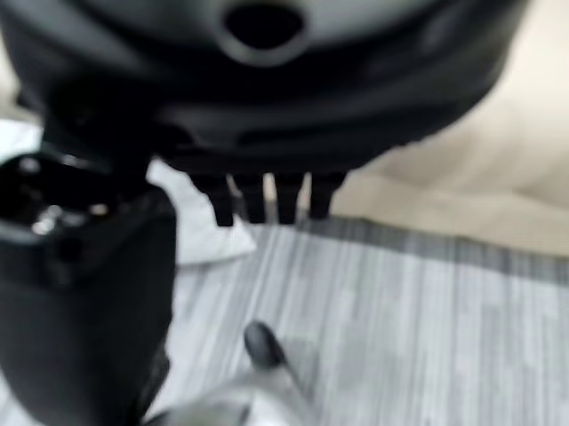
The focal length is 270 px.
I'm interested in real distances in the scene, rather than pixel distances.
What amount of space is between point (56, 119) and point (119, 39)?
1.16 inches

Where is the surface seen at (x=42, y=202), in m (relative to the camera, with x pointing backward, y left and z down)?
(-0.071, 0.065, -0.005)

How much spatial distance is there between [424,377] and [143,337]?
631 mm

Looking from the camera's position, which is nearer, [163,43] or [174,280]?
[163,43]

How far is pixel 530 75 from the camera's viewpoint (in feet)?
0.857

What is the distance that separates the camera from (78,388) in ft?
0.277

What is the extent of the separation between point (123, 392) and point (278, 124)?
0.107 metres

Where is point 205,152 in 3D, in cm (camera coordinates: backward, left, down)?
(-6.7, 2.0, -1.8)

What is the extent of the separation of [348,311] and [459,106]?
1.966ft

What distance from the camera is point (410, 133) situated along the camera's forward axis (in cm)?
6.3

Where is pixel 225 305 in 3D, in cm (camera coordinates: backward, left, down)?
(-64.6, 14.1, 20.3)

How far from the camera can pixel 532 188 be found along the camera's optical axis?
1.148 ft

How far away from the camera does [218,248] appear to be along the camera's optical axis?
63.7 cm

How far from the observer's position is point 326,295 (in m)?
0.621

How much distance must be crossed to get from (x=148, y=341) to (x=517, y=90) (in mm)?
379

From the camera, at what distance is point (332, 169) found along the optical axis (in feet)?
0.258

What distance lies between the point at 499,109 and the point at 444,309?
1.496 ft

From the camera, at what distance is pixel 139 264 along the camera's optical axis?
0.263 feet

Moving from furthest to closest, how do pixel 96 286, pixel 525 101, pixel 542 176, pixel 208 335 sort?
pixel 208 335 > pixel 542 176 > pixel 525 101 > pixel 96 286

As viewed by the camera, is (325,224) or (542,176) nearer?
(542,176)

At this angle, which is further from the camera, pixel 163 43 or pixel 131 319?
pixel 131 319

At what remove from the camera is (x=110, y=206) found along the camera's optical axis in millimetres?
70

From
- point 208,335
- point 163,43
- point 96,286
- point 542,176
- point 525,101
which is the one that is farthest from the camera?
point 208,335
